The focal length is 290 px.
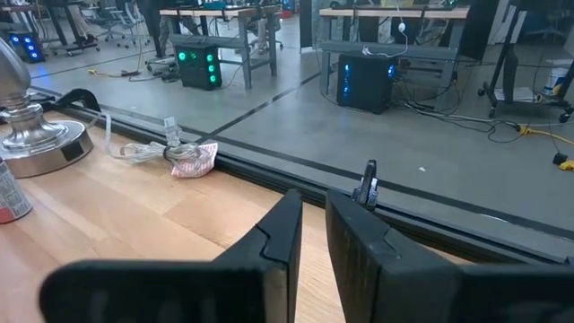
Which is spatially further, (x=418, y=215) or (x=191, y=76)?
(x=191, y=76)

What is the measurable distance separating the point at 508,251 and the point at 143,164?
45.6cm

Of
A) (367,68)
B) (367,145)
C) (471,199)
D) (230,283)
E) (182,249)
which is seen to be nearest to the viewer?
(230,283)

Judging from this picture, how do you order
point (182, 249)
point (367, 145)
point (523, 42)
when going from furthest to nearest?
point (523, 42), point (367, 145), point (182, 249)

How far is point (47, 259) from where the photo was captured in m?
0.283

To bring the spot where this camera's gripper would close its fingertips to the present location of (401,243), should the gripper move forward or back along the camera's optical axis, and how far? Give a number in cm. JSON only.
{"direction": "back", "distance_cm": 4.2}

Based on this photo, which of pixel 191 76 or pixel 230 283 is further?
pixel 191 76

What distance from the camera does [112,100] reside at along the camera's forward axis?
2.824m

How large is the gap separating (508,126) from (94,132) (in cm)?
258.9

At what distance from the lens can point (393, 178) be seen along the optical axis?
5.332 feet

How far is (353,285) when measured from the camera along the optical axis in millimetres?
75

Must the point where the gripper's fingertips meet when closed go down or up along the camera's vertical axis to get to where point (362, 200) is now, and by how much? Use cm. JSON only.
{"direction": "down", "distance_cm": 2.1}

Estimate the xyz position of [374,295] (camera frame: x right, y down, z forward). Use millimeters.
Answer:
(19, 29, 63)

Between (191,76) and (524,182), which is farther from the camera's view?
(191,76)

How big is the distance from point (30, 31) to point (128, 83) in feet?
5.224

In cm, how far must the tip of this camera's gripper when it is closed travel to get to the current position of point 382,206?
22.5

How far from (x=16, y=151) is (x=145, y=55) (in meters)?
4.183

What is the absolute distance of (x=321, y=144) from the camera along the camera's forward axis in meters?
1.987

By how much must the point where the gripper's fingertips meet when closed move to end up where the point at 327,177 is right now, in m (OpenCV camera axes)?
(0.222, 0.062, 1.555)

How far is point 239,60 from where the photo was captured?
3.706 m

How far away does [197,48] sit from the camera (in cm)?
301.3

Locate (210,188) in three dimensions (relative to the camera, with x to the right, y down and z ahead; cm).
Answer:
(-9.9, 3.3, 37.8)

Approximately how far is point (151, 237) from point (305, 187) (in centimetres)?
17.8

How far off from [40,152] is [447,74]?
9.049 ft

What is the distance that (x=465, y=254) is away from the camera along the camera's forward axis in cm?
27.4

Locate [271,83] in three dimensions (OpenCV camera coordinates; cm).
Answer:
(-16.8, -85.1, 314.3)

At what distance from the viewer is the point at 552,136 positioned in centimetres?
200.3
